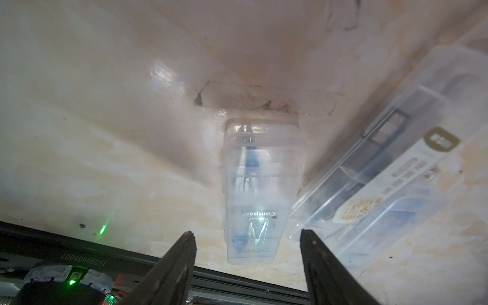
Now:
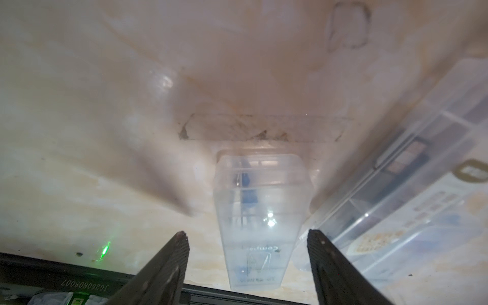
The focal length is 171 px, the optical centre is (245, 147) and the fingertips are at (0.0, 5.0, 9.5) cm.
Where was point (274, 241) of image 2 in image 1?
[272, 205]
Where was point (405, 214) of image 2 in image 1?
[385, 179]
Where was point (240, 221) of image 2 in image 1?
[242, 186]
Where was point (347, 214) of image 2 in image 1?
[335, 183]
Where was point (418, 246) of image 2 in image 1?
[394, 217]
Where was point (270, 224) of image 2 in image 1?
[269, 188]
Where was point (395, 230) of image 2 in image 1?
[375, 196]
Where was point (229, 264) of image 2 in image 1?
[229, 231]
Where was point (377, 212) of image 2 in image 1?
[362, 177]
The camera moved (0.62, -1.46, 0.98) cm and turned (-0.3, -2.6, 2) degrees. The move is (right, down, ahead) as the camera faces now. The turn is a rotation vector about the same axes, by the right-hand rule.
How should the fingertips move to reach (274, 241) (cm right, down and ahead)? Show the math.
Match in image 1: (272, 205)
Lens distortion: small
Without the rotation = (272, 205) rotated by (0.3, 2.6, -2) degrees = (282, 203)
Disparity in y = 203 - 241 = -38 px
Pixels from centre = 203 - 147 = 56 px
Depth = (focal length * move down - pixels from centre * move ahead) / disparity = (171 * (-1.46) - 56 * 0.98) / (-38) = (-249.66 - 54.88) / (-38) = -304.54 / (-38) = 8.0 cm
Right of the camera ~ 1.4 cm
Down from the camera ~ 4.1 cm
From the fingertips = (right, down, depth) - fingertips = (1.4, 4.1, 8.0) - (0.0, 5.0, 9.5) = (1.4, -0.9, -1.5) cm
Between the fingers? maybe
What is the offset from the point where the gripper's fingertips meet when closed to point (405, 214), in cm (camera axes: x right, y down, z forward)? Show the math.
Match in image 1: (385, 179)
Lens distortion: small
Without the rotation = (385, 179) rotated by (0.3, 2.6, -2) degrees = (399, 174)
Disparity in y = 174 - 214 = -40 px
Pixels from centre = 174 - 147 = 27 px
Depth = (focal length * move down - pixels from centre * move ahead) / disparity = (171 * (-1.46) - 27 * 0.98) / (-40) = (-249.66 - 26.46) / (-40) = -276.12 / (-40) = 6.9 cm
Right of the camera ~ 6.5 cm
Down from the camera ~ 2.5 cm
From the fingertips = (right, down, depth) - fingertips = (6.5, 2.5, 6.9) - (0.0, 5.0, 9.5) = (6.5, -2.5, -2.6) cm
Between the fingers? no
